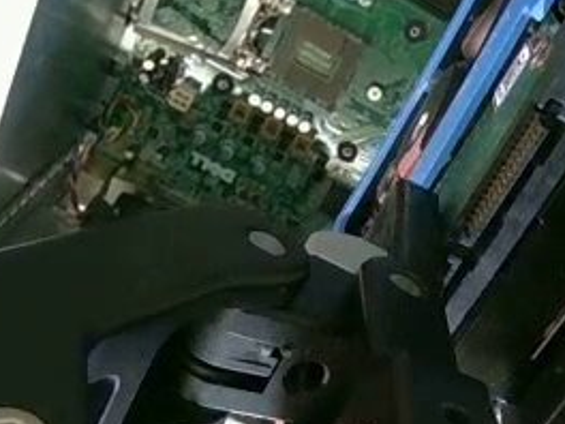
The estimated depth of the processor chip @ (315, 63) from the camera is 44.2 cm.
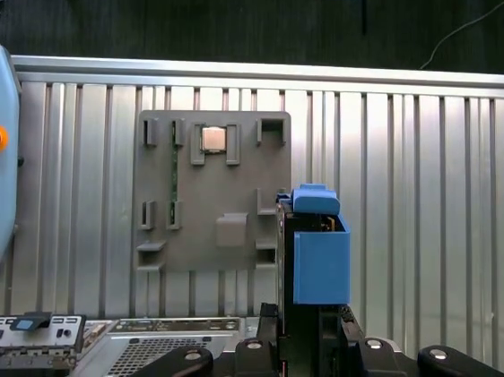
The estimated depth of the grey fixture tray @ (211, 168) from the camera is 47.9 cm.
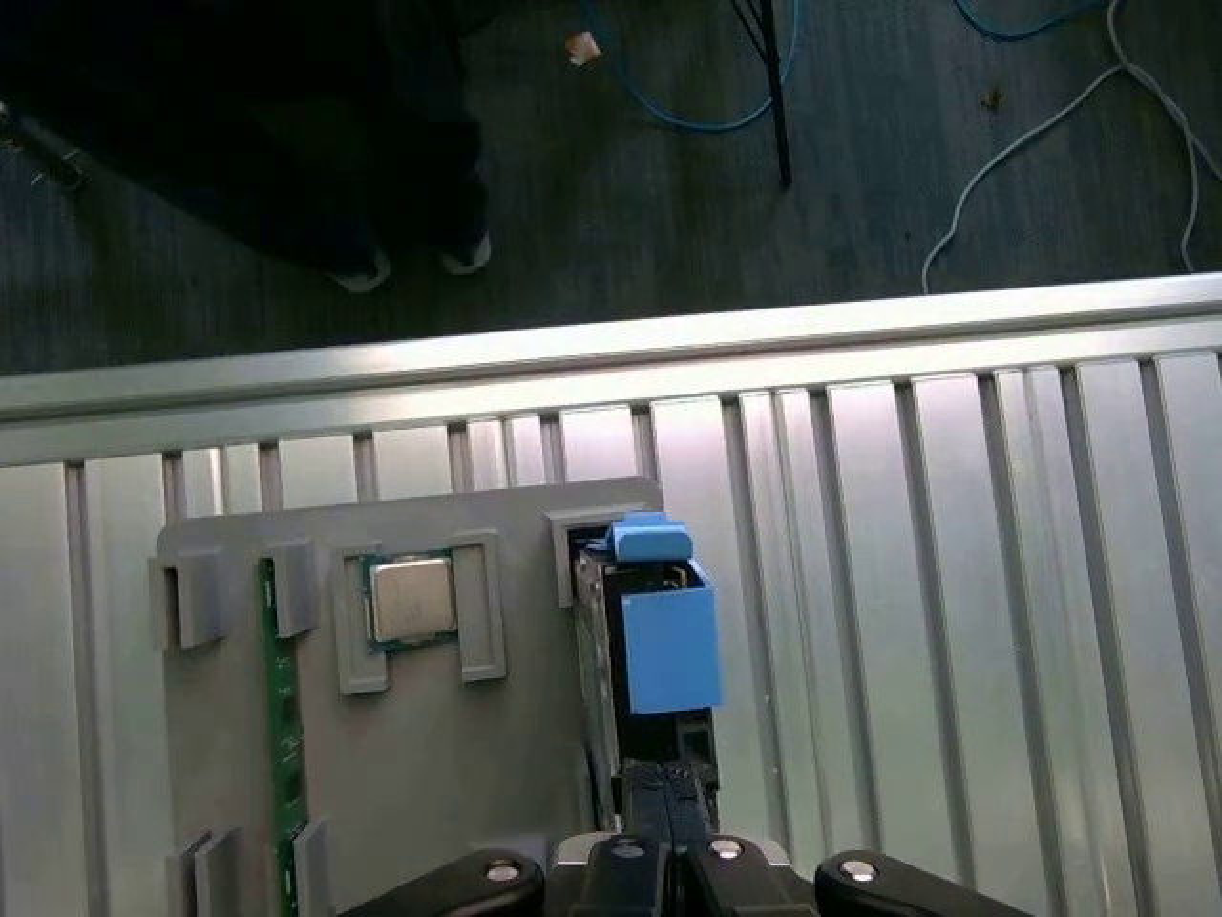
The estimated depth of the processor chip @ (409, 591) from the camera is 29.6 cm.
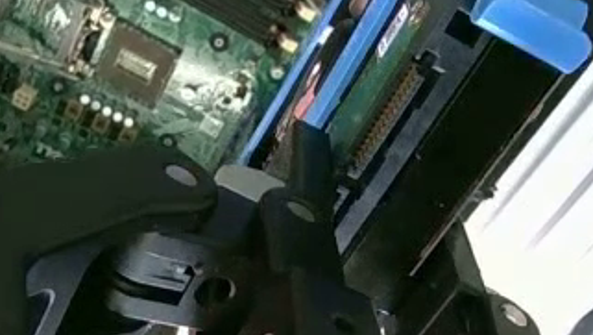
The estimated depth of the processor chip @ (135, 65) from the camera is 44.5 cm.
